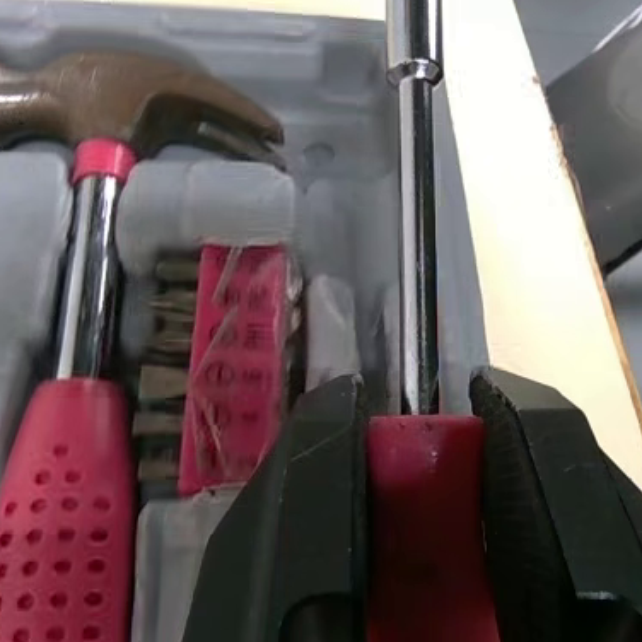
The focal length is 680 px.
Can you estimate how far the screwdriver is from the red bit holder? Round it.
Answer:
Approximately 0.04m
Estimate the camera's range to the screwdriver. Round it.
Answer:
Approximately 0.11m
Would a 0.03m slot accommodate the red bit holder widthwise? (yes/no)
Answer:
Yes
